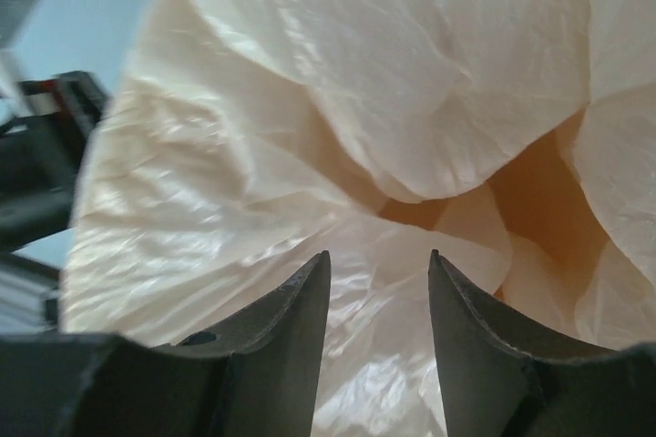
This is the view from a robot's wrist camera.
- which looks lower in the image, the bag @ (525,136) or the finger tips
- The finger tips are lower in the image.
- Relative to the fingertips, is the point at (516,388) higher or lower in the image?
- The point at (516,388) is lower in the image.
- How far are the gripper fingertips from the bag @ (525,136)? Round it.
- 0.08 metres in a straight line.
